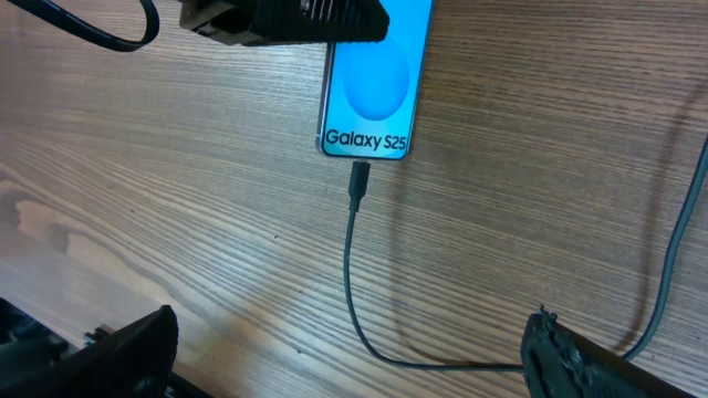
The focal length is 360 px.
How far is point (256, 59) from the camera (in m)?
0.301
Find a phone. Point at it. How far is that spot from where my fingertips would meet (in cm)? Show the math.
Where the fingertips would meet: at (349, 330), depth ≈ 9.5 cm
Phone: at (372, 70), depth ≈ 24.5 cm
Forward = object depth - fingertip depth = 24.5 - 9.5 = 15.0 cm
Right of the fingertips ≈ 1.5 cm
Down from the fingertips ≈ -12.3 cm
Straight-line distance = sqrt(forward^2 + right^2 + down^2) = sqrt(15.0^2 + 1.5^2 + (-12.3)^2) = 19.5 cm
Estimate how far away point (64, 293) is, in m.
0.504
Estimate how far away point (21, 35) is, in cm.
44.5
